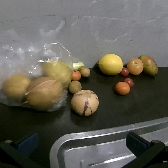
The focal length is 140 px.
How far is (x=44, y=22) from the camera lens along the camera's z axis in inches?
9.61

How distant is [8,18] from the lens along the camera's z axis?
0.696ft

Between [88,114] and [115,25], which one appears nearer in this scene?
[88,114]

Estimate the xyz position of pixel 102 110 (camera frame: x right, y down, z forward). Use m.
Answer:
(0.035, 0.048, 0.248)

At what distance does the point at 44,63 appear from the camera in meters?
0.227

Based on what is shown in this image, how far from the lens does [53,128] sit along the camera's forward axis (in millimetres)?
206

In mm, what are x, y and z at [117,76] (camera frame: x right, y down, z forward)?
(84, -20, 337)

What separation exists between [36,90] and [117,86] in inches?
6.61

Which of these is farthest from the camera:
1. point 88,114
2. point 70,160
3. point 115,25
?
point 115,25

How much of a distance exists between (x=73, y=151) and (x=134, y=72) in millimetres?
253

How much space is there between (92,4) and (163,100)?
0.895ft

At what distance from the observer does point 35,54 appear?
24.3 centimetres

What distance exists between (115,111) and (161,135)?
10.6 centimetres

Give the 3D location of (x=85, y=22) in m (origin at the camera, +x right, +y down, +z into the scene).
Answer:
(0.004, -0.132, 0.270)

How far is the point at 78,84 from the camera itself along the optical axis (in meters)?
0.264

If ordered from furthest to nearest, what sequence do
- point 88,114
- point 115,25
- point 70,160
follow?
point 115,25, point 88,114, point 70,160

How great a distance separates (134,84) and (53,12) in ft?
0.812

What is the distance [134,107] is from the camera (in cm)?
26.3

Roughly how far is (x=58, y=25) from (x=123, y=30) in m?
0.156

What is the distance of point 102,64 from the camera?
0.313m

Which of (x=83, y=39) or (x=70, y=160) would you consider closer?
(x=70, y=160)

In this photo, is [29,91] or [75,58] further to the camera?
[75,58]

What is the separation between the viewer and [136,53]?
36.2 cm
